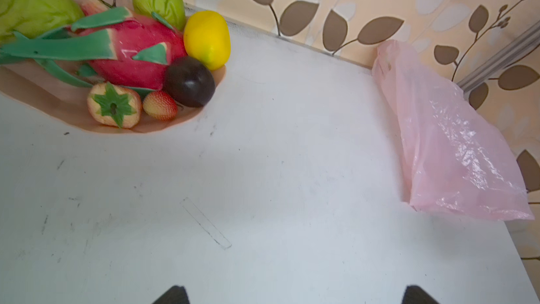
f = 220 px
### If you had to nudge the lemon into the gripper's reach, which direction, left or right, in the camera frame would you nudge it?
A: right B: left
A

### If this photo were rotated a quarter turn anticlockwise, which part would the strawberry located at (158,104) end up in, top or bottom?
A: bottom B: top
A

